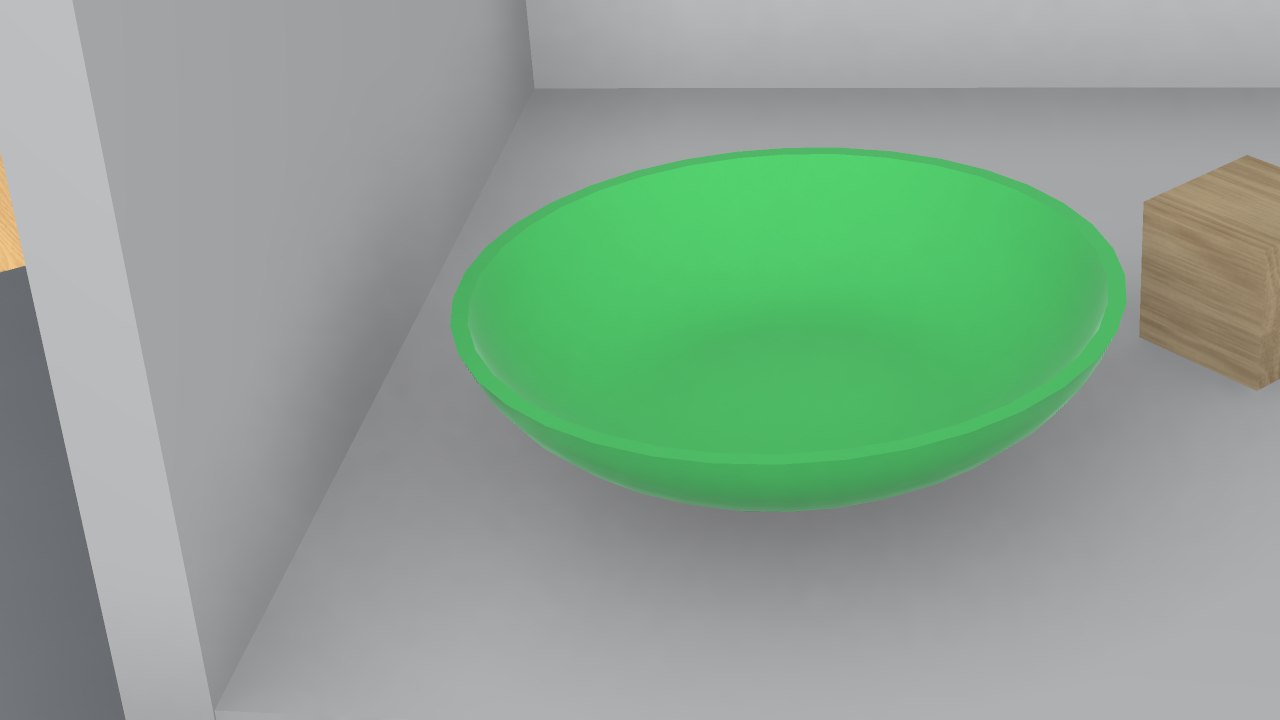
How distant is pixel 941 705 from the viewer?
1.154 ft

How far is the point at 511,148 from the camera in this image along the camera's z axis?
0.537m

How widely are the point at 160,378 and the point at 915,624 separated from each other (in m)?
0.120

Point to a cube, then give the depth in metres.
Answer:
[1216, 271], 0.420 metres

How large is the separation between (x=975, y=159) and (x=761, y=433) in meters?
0.125

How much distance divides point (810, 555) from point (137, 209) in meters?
0.124

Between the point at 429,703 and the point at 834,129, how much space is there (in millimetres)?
213

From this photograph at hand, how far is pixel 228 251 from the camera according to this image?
366 mm

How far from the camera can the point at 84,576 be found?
16.71 inches

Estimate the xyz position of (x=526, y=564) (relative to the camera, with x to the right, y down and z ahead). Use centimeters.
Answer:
(-1.8, 3.3, 39.2)

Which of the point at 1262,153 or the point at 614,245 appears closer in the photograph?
the point at 614,245

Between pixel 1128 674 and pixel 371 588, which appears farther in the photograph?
pixel 371 588

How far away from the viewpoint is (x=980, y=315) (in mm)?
437

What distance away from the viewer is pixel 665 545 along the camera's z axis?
0.394 meters

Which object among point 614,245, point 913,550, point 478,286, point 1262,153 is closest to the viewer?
point 913,550

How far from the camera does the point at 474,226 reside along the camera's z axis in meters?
0.503

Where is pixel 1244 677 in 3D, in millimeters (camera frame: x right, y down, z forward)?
(88, 46, 352)

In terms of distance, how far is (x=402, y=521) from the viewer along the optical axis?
40.6 cm
